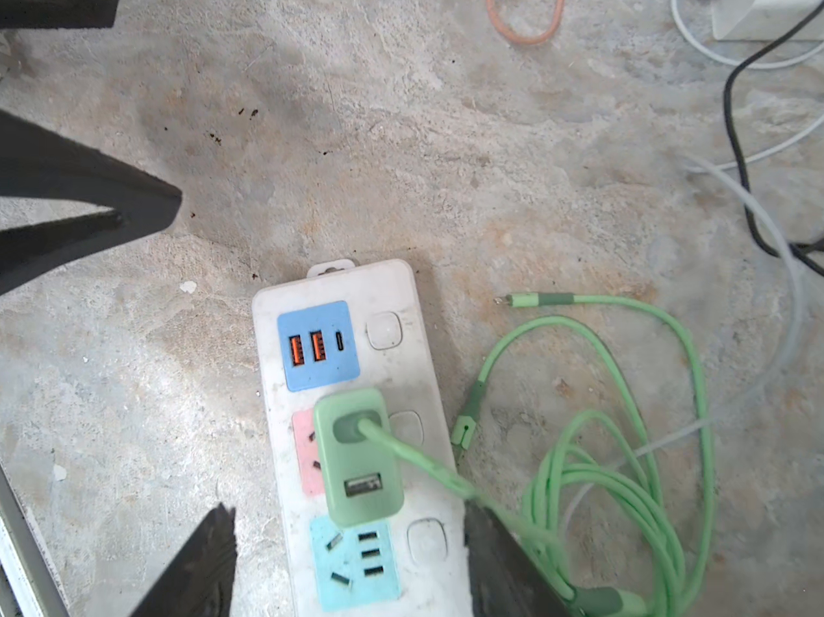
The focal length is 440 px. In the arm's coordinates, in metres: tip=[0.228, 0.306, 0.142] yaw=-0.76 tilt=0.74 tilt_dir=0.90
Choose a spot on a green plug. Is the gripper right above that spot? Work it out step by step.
Green plug: pixel (360, 459)
Spot straight below the gripper: (356, 491)
Offset right in the picture ~ 0.002 m
Offset up in the picture ~ 0.008 m
Picture right, in the arm's axes = (cos(yaw), sin(yaw)) = (cos(-0.76), sin(-0.76)) = (0.725, -0.689)
Picture up, in the arm's axes = (-sin(yaw), cos(yaw)) = (0.689, 0.725)
Move = offset right * picture right + offset up * picture up = 0.002 * (0.725, -0.689) + 0.008 * (0.689, 0.725) = (0.007, 0.004) m
New position = tip + move = (0.228, 0.306) + (0.007, 0.004) = (0.235, 0.310) m
Length of the move = sqrt(0.007**2 + 0.004**2) = 0.008 m
Lined up (within 0.02 m)? 0.008 < 0.02, so yes
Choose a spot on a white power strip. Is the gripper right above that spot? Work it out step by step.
White power strip: pixel (396, 296)
Spot straight below the gripper: (356, 491)
Offset right in the picture ~ 0.017 m
Offset up in the picture ~ 0.071 m
Picture right, in the arm's axes = (cos(yaw), sin(yaw)) = (cos(-0.76), sin(-0.76)) = (0.725, -0.689)
Picture up, in the arm's axes = (-sin(yaw), cos(yaw)) = (0.689, 0.725)
Move = offset right * picture right + offset up * picture up = 0.017 * (0.725, -0.689) + 0.071 * (0.689, 0.725) = (0.061, 0.040) m
New position = tip + move = (0.228, 0.306) + (0.061, 0.040) = (0.289, 0.346) m
Length of the move = sqrt(0.061**2 + 0.040**2) = 0.073 m
Lined up (within 0.02 m)? 0.073 >= 0.02, so no
